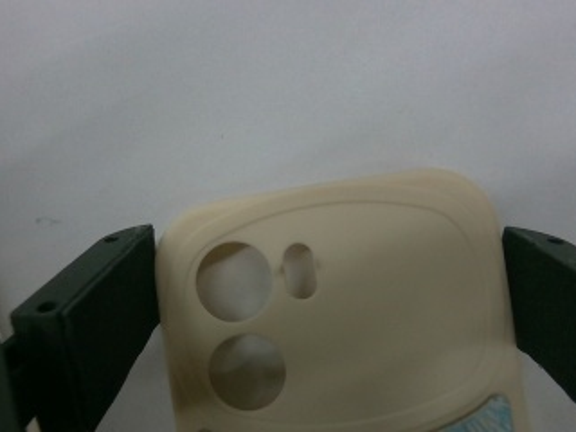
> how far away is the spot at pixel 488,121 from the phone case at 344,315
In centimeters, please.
Around 6.4 centimetres.
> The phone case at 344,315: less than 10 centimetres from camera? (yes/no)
Yes.
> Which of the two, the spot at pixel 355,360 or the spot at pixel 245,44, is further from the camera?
The spot at pixel 245,44.
